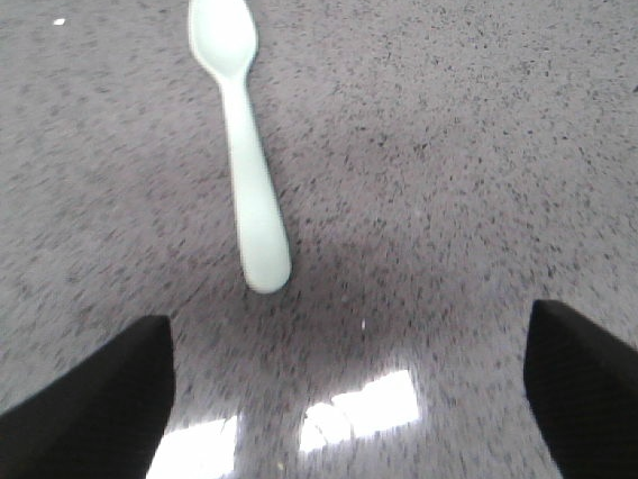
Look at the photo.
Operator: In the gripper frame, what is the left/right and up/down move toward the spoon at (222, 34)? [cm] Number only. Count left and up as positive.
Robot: 6.0, 4.8
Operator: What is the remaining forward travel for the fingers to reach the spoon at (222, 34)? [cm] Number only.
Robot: 19.5
